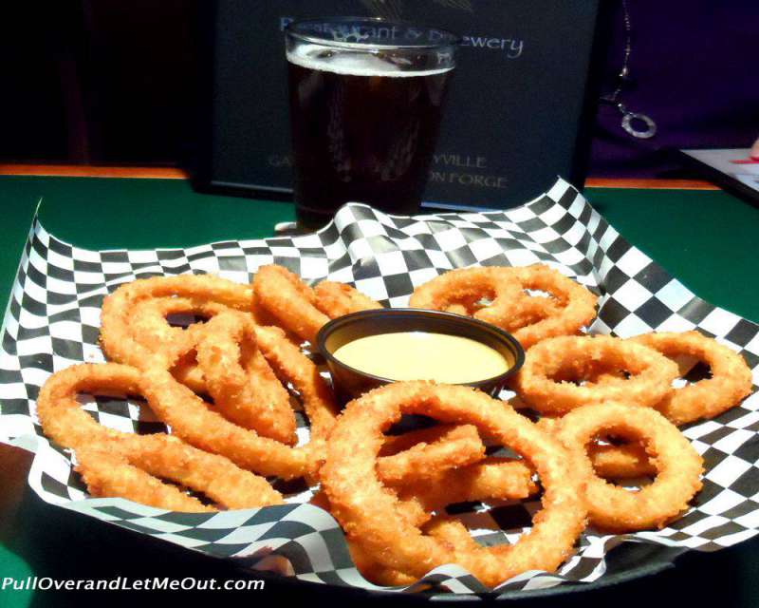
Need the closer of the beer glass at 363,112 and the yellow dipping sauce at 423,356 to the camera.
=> the yellow dipping sauce
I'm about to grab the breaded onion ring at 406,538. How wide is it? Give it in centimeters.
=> 8 cm
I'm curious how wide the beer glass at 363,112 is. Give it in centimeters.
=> 10 cm
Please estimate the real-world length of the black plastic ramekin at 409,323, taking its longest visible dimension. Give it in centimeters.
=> 8 cm
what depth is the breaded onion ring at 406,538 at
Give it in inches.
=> 15 in
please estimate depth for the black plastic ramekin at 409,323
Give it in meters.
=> 0.49 m
